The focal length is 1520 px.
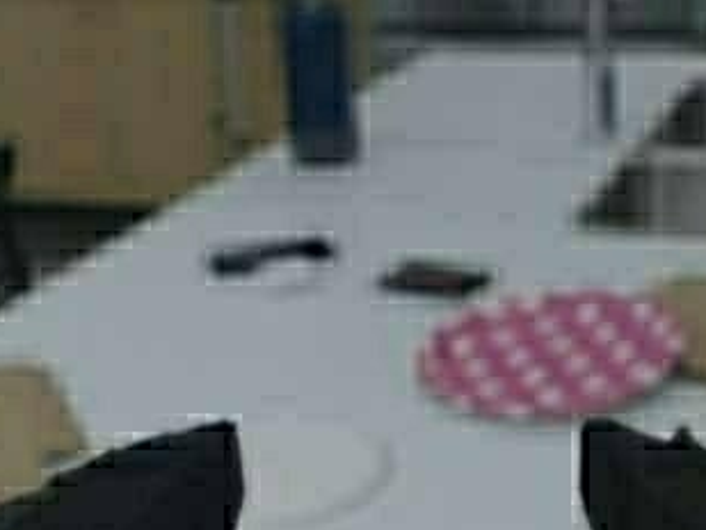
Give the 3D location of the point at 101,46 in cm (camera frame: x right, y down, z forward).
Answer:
(-69.4, -60.1, 429.7)

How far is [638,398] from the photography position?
1.149 m

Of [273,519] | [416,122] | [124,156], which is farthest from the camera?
[124,156]

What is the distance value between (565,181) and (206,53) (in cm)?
258.2

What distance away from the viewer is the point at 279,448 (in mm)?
1102

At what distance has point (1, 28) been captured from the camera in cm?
442.3

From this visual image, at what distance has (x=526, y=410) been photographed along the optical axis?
1.115m

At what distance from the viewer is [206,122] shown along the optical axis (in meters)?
4.201

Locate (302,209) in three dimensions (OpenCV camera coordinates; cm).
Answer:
(-5.5, -6.1, 168.6)

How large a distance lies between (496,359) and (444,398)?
6.4cm

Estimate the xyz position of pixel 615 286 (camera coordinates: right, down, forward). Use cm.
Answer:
(24.2, 2.0, 138.6)

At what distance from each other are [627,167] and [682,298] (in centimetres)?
46.1

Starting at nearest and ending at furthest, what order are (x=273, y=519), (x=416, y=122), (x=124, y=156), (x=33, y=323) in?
(x=273, y=519), (x=33, y=323), (x=416, y=122), (x=124, y=156)

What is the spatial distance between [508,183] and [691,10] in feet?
5.715

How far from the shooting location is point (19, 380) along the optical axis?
48.88 inches

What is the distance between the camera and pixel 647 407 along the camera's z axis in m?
1.129

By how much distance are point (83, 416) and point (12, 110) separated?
3.447 meters

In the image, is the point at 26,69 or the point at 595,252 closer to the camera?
the point at 595,252

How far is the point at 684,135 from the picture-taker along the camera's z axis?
6.616ft

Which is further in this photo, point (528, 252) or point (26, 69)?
point (26, 69)

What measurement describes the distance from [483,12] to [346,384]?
234.5cm

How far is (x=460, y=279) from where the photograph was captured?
4.555 ft

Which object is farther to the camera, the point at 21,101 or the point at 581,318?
the point at 21,101
